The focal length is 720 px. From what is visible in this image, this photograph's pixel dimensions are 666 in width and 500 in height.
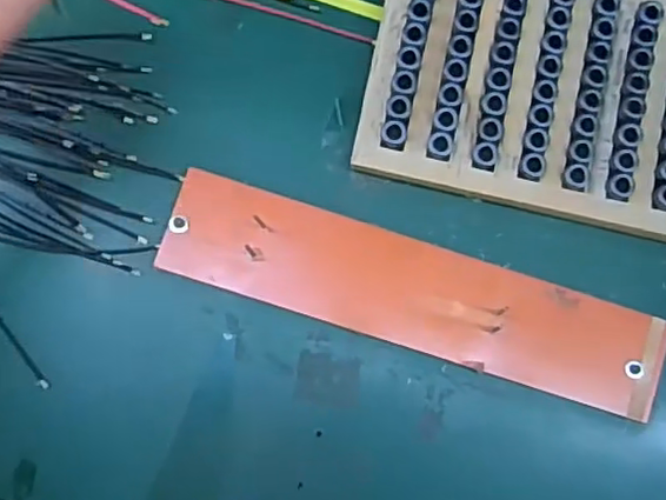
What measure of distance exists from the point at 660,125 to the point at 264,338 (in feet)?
0.990

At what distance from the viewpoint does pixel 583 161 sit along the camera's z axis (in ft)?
1.520

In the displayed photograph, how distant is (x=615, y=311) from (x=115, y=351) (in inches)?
13.10

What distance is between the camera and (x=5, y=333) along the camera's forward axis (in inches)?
19.30

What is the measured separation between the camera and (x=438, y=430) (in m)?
0.464

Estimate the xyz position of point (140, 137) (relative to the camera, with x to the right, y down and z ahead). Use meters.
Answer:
(-0.127, -0.075, 0.512)

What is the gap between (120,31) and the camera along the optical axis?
52.0 centimetres

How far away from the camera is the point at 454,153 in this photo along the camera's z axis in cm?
47.6

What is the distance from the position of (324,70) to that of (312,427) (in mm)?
245

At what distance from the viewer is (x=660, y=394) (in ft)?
1.513

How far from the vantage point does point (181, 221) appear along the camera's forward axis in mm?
492

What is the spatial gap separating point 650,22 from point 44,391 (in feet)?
1.532

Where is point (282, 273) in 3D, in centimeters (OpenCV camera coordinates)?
(-3.2, 1.7, 48.9)

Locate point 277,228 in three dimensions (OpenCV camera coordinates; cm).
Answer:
(-3.5, -1.3, 49.2)

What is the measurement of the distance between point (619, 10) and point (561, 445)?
29.7 centimetres

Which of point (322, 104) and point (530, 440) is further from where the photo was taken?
point (322, 104)

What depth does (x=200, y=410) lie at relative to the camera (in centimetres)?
48.1

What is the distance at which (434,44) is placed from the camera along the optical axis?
49.1 cm

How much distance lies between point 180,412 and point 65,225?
0.476 ft
